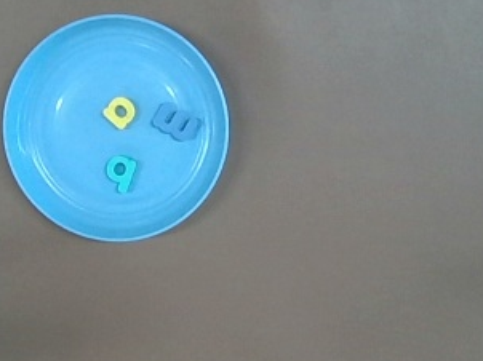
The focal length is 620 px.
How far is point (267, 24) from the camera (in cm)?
54.9
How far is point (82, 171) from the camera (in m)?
0.564
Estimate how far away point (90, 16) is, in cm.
55.2
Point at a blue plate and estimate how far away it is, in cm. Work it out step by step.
Position in the image: (112, 170)
Opposite edges: (115, 15), (115, 240)
Apparent size = 240 − 15 = 225 px
Real size ≈ 19.8 cm
Distance = focal length × real size ÷ apparent size = 620 × 19.8 ÷ 225 = 54.6 cm
